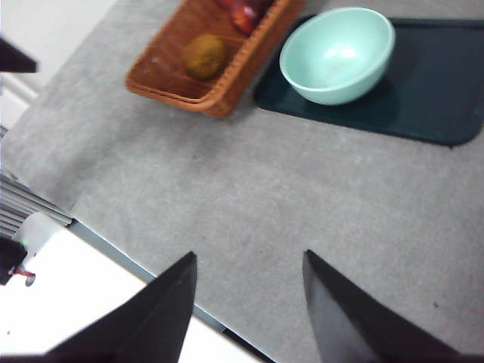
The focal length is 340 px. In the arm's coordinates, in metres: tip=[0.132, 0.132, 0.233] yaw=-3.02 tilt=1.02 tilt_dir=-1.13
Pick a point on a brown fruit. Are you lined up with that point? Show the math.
Brown fruit: pixel (205, 55)
Spot straight below the gripper: (361, 342)
Gap right in the image ≈ -0.140 m
Gap up in the image ≈ 0.365 m
Image right, in the arm's axes = (cos(yaw), sin(yaw)) = (cos(-3.02), sin(-3.02)) = (-0.993, -0.121)
Image up, in the arm's axes = (-sin(yaw), cos(yaw)) = (0.121, -0.993)
Move = gap right × image right + gap up × image up = -0.140 × (-0.993, -0.121) + 0.365 × (0.121, -0.993) = (0.183, -0.346) m
New position = tip + move = (0.132, 0.132) + (0.183, -0.346) = (0.315, -0.214) m
Length of the move = √(0.183² + (-0.346)²) = 0.391 m
Lined up (within 0.02 m)? 0.391 ≥ 0.02, so no
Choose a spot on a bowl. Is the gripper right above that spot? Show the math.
Bowl: pixel (338, 53)
Spot straight below the gripper: (361, 342)
Gap right in the image ≈ 0.031 m (measured parallel to the ground, though from here the point appears left of the landing spot)
Gap up in the image ≈ 0.322 m
Image right, in the arm's axes = (cos(yaw), sin(yaw)) = (cos(-3.02), sin(-3.02)) = (-0.993, -0.121)
Image up, in the arm's axes = (-sin(yaw), cos(yaw)) = (0.121, -0.993)
Move = gap right × image right + gap up × image up = 0.031 × (-0.993, -0.121) + 0.322 × (0.121, -0.993) = (0.008, -0.323) m
New position = tip + move = (0.132, 0.132) + (0.008, -0.323) = (0.140, -0.191) m
Length of the move = √(0.008² + (-0.323)²) = 0.323 m
Lined up (within 0.02 m)? 0.323 ≥ 0.02, so no
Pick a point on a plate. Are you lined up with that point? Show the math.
Plate: pixel (439, 99)
Spot straight below the gripper: (361, 342)
Gap right in the image ≈ 0.117 m
Gap up in the image ≈ 0.221 m
Image right, in the arm's axes = (cos(yaw), sin(yaw)) = (cos(-3.02), sin(-3.02)) = (-0.993, -0.121)
Image up, in the arm's axes = (-sin(yaw), cos(yaw)) = (0.121, -0.993)
Move = gap right × image right + gap up × image up = 0.117 × (-0.993, -0.121) + 0.221 × (0.121, -0.993) = (-0.089, -0.234) m
New position = tip + move = (0.132, 0.132) + (-0.089, -0.234) = (0.043, -0.102) m
Length of the move = √((-0.089)² + (-0.234)²) = 0.250 m
Lined up (within 0.02 m)? 0.250 ≥ 0.02, so no
